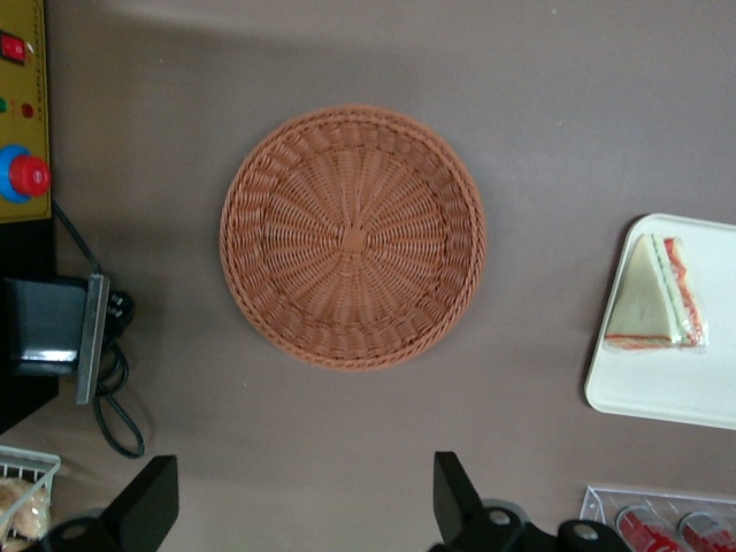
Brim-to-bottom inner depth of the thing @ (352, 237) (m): 0.04 m
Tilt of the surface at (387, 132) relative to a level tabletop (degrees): 56 degrees
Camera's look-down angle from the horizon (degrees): 78 degrees
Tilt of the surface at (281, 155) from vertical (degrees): 41 degrees
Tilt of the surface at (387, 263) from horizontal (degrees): 0 degrees
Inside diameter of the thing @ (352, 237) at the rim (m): 0.28 m
